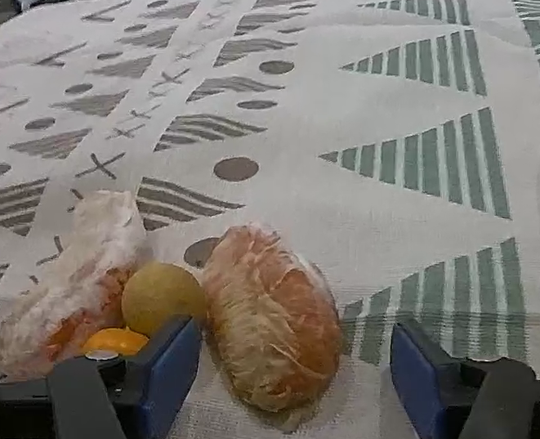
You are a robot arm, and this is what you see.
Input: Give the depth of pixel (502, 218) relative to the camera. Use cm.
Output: Its depth is about 20.3 cm.
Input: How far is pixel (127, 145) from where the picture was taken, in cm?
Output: I'd say 27.4 cm.
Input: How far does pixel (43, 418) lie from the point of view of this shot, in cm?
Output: It's about 8.7 cm away.
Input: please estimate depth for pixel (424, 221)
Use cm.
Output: 21.0 cm or so.
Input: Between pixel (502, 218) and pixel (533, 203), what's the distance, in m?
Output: 0.015 m
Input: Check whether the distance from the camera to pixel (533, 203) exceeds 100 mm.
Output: yes
